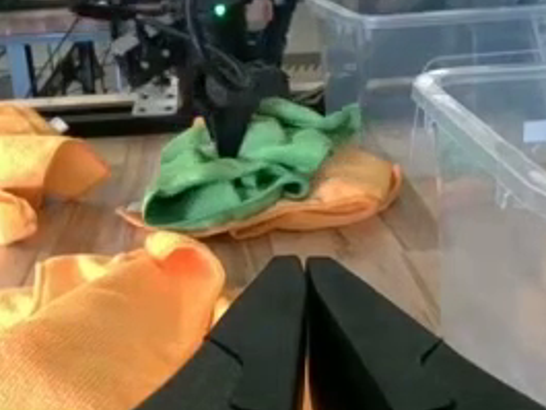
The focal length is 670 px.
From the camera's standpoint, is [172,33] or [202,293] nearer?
[202,293]

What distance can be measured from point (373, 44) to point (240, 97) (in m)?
0.143

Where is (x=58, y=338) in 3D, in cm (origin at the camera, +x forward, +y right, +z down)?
(29.9, -9.7, 6.0)

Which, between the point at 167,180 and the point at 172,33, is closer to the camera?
the point at 172,33

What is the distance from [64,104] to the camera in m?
0.814

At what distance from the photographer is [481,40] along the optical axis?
56.5 centimetres

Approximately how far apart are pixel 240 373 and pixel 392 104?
0.547 meters

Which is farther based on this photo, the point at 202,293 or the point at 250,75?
the point at 250,75

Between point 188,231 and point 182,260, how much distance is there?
96mm

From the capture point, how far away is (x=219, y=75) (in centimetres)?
46.4

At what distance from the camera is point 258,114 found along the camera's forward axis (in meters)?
0.573

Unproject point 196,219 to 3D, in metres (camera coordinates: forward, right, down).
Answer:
(0.496, -0.057, 0.010)

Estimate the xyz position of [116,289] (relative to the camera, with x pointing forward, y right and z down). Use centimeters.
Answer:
(36.7, -8.7, 4.6)

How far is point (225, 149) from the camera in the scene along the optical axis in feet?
1.696

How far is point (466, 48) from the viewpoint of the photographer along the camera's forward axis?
56.9 cm

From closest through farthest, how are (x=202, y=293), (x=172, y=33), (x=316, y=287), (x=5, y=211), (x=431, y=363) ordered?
(x=431, y=363) → (x=316, y=287) → (x=202, y=293) → (x=172, y=33) → (x=5, y=211)

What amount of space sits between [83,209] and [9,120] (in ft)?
0.351

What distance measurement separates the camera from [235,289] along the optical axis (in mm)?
447

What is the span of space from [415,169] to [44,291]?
0.354m

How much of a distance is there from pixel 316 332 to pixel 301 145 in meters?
0.442

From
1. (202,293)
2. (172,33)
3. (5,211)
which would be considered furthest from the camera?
(5,211)

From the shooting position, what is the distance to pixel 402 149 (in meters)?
0.614

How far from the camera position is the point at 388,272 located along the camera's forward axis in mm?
461
